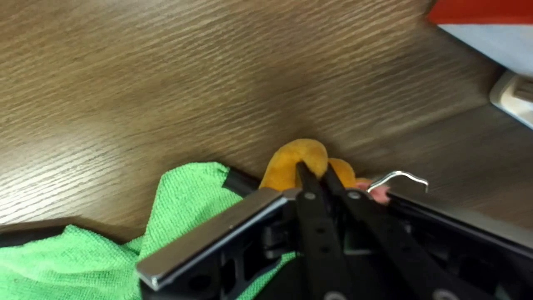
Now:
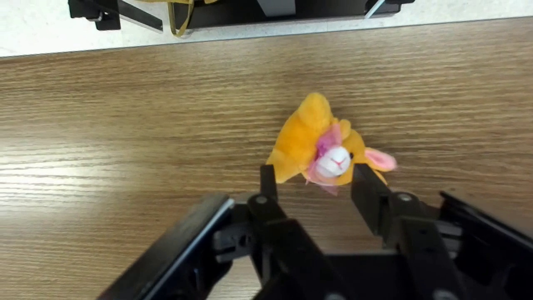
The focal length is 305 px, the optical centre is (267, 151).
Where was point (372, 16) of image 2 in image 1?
out of view
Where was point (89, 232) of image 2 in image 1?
[19, 24]
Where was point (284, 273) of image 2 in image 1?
on the gripper
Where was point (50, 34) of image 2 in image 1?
out of view
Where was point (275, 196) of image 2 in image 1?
on the gripper
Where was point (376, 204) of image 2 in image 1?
on the gripper
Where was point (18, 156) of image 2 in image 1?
out of view
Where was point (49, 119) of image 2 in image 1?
out of view
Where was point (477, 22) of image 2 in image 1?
out of view
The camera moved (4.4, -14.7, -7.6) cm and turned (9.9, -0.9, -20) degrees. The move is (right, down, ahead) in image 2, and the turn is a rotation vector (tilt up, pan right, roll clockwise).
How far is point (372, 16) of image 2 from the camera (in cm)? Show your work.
In image 1: out of view, so can't triangulate
Estimated depth: about 18.7 cm
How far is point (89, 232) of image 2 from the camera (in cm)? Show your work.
In image 1: (19, 24)
Lens distortion: small
Without the rotation = (19, 24) rotated by (-9.9, 0.9, 20) degrees = (89, 14)
Parallax in y = 14 - 232 = -218 px
Pixels from centre = 14 - 151 = -137 px
Depth = (focal length * move down - pixels from centre * move ahead) / parallax = (305 * (-14.7) - (-137) * (-7.6)) / (-218) = (-4483.5 - 1041.2) / (-218) = -5524.7 / (-218) = 25.3 cm
